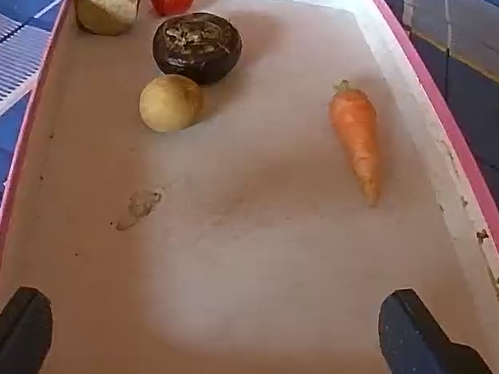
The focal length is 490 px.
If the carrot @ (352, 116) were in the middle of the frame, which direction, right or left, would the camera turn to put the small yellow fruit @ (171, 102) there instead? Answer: left
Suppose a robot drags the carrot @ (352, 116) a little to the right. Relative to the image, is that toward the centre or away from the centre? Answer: away from the centre
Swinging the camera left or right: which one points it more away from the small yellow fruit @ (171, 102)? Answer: right
